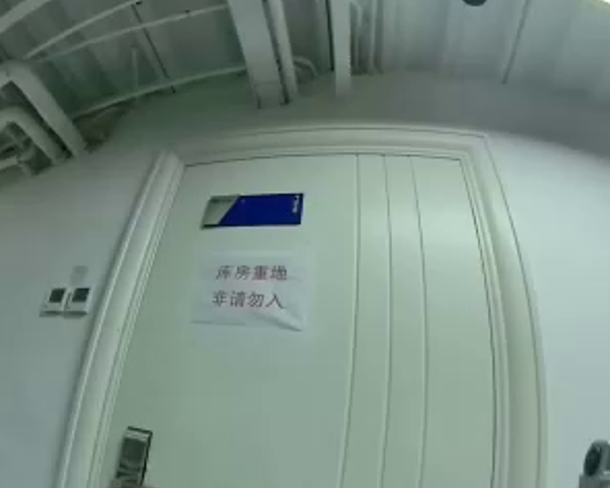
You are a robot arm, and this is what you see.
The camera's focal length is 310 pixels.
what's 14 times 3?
it's 42
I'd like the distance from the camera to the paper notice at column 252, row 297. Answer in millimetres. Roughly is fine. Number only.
733
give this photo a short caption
storeroom door with a no-entry notice
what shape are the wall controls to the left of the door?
they're roughly square.
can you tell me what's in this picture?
it's a wide, distorted view looking up at a pale closed door with signs on it, set in a white wall under a ceiling with exposed beams and pipes.
